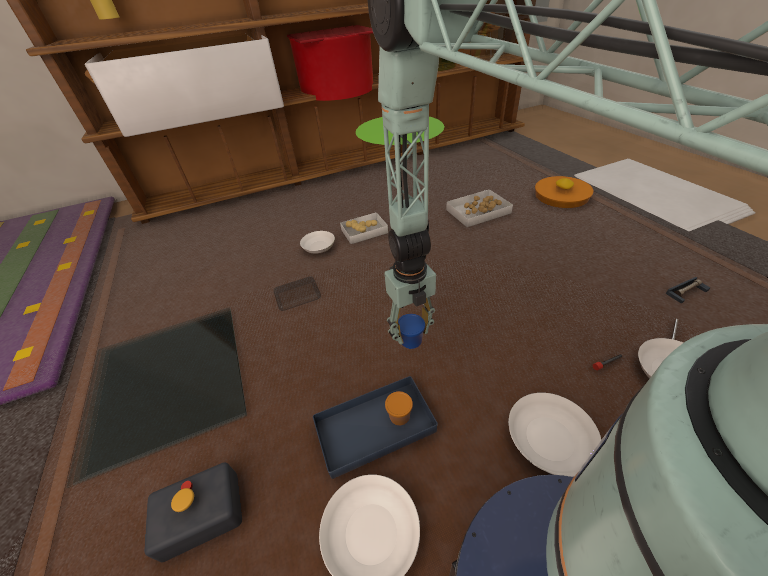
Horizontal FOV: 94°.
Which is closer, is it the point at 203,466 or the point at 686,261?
the point at 203,466

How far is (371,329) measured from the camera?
149.9 centimetres

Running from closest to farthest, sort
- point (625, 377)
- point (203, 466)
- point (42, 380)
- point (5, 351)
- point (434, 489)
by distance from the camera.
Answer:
1. point (434, 489)
2. point (203, 466)
3. point (625, 377)
4. point (42, 380)
5. point (5, 351)

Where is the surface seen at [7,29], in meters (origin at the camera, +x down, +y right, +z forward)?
(-1.400, -2.039, 1.929)

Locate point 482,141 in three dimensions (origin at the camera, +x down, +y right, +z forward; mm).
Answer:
(-1208, 812, 2937)

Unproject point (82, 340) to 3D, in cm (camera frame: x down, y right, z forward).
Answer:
(23.1, -132.9, 157.0)

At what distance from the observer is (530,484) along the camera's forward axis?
2.618 ft

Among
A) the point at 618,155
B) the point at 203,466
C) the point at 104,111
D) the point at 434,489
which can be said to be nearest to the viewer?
the point at 434,489

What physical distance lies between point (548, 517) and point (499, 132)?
2888 millimetres

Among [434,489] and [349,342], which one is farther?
[349,342]

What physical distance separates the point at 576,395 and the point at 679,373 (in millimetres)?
1053

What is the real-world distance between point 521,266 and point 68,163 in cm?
293.6

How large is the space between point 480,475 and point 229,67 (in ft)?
7.138

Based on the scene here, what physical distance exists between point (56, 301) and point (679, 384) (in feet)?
7.570

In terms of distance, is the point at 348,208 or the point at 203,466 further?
the point at 348,208

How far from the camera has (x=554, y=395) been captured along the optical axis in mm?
1159

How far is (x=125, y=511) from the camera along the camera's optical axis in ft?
3.415

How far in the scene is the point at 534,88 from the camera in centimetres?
33.5

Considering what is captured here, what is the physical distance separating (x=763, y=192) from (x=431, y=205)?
1.947m

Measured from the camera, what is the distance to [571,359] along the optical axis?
1.320 metres

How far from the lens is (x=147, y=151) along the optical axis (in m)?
2.284

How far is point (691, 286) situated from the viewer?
1515 mm

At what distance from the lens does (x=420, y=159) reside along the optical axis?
108.94 inches
